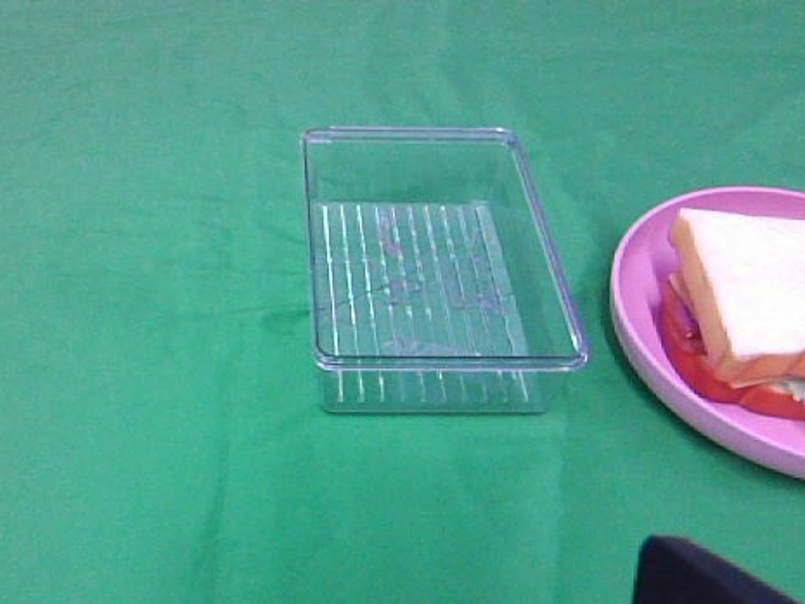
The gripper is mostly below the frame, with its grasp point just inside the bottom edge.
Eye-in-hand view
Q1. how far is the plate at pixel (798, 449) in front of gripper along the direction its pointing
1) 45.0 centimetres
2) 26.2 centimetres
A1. 2) 26.2 centimetres

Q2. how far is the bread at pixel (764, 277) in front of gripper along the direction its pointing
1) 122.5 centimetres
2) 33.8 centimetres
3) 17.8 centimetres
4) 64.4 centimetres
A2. 2) 33.8 centimetres

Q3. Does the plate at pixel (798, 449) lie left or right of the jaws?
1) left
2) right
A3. 2) right

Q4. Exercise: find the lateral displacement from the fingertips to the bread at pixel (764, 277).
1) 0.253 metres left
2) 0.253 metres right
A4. 2) 0.253 metres right

